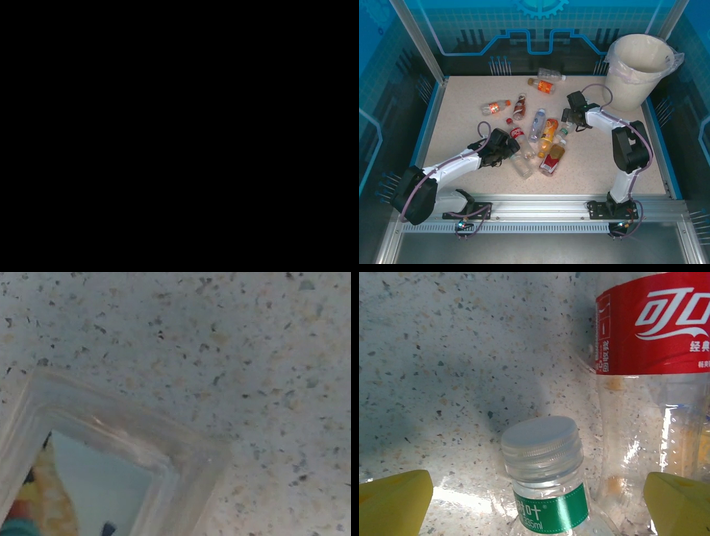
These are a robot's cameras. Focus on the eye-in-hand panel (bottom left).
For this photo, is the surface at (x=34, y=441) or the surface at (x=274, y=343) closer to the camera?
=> The surface at (x=34, y=441).
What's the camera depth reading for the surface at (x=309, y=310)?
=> Approx. 15.5 centimetres.
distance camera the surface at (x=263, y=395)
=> Approx. 15.0 centimetres.
